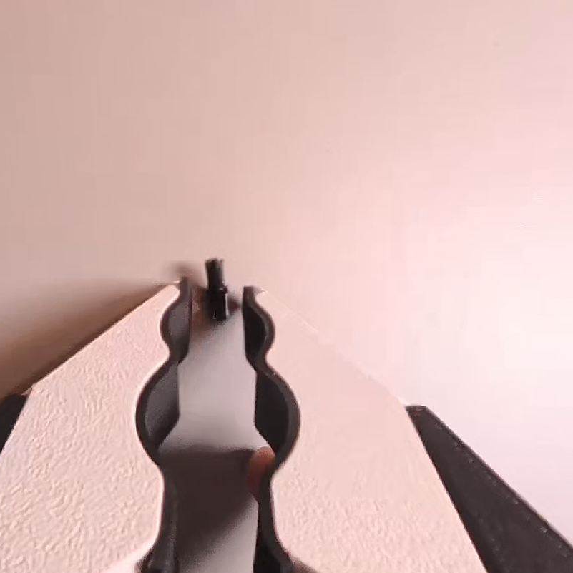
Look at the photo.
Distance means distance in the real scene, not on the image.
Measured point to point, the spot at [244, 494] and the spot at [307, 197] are 8.4 cm apart.
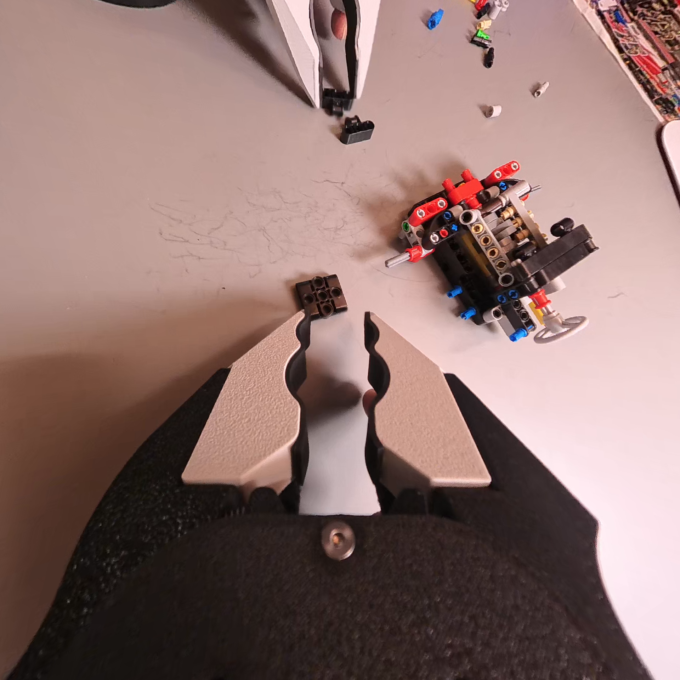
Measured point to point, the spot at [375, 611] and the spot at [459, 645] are 1.2 cm apart.
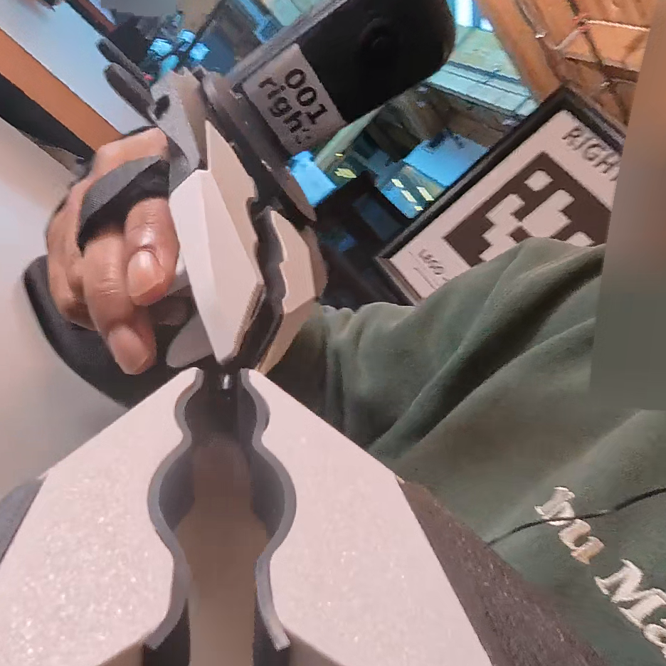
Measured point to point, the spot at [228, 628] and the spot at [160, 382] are 15.7 cm apart.
